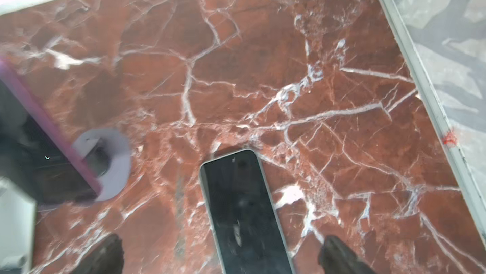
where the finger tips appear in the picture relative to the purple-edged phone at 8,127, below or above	below
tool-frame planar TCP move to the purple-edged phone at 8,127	left 15 cm, up 1 cm
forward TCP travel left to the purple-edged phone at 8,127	8 cm
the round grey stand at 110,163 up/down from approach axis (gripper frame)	down 9 cm
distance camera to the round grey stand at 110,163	29 cm
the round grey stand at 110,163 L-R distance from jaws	left 13 cm
